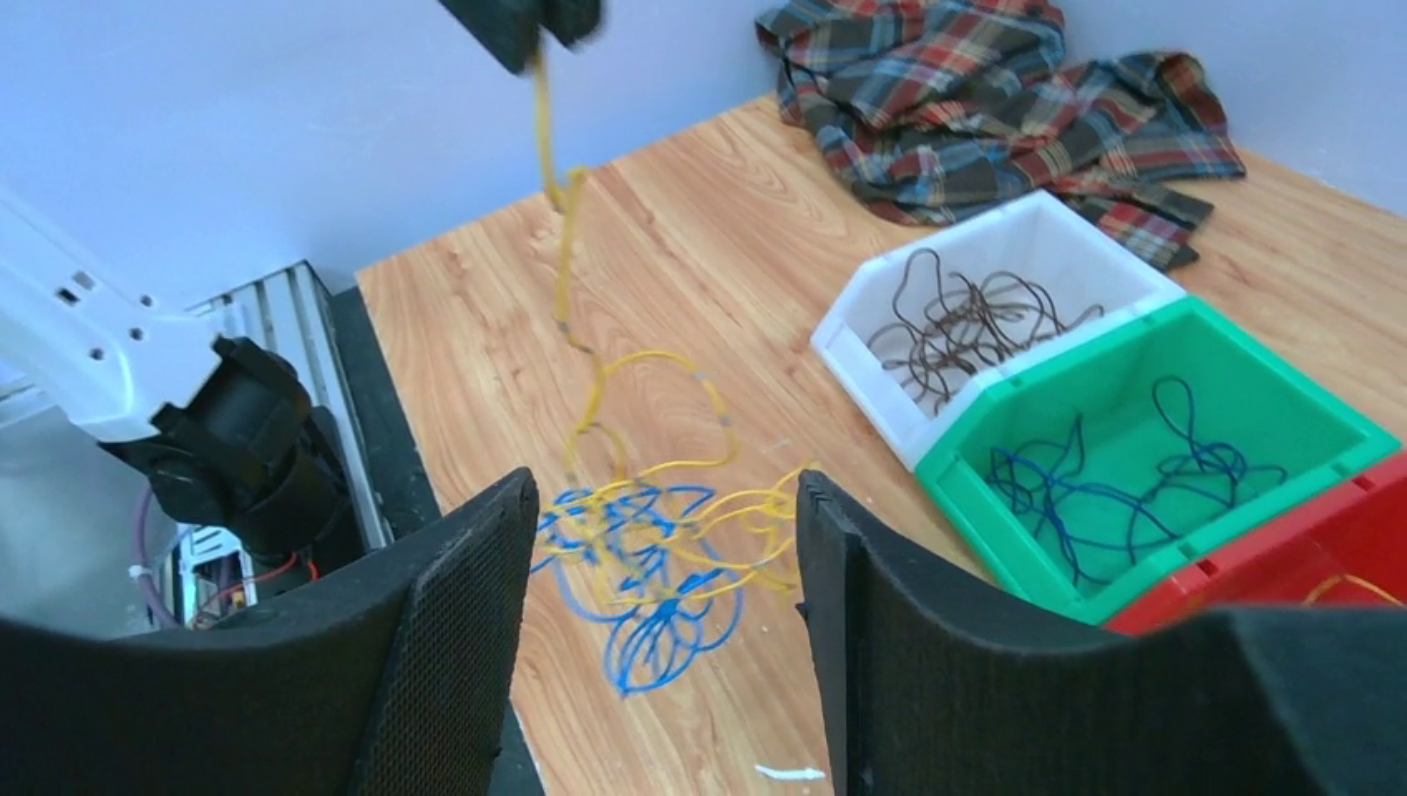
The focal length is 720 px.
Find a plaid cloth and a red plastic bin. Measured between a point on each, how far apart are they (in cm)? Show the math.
Plaid cloth: pixel (944, 111), depth: about 62.4 cm
Red plastic bin: pixel (1351, 518), depth: about 33.7 cm
Difference in the image plane: about 32.1 cm
Depth difference = 62.4 - 33.7 = 28.7 cm
Total distance = sqrt(difference in the image plane^2 + depth difference^2) = sqrt(32.1^2 + 28.7^2) = 43.1 cm
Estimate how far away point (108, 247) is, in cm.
59.5
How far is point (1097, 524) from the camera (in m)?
0.399
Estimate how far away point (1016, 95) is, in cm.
62.9
